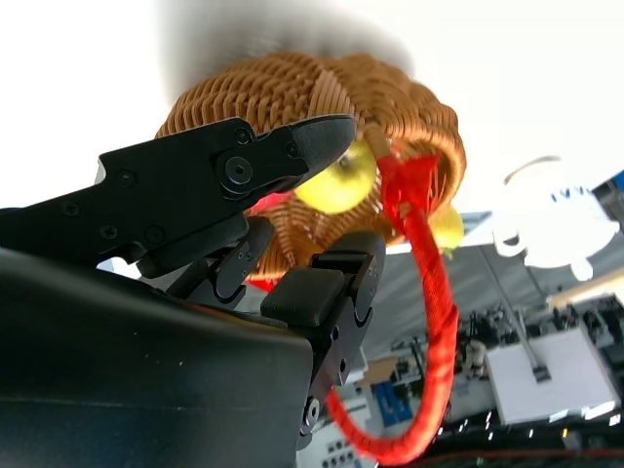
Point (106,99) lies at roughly 0.220 meters from the camera.
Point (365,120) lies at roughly 0.166 meters from the camera.
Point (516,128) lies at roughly 0.352 meters from the camera.
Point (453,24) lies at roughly 0.230 meters from the camera.
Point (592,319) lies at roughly 4.685 meters from the camera.
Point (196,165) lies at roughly 0.084 meters from the camera.
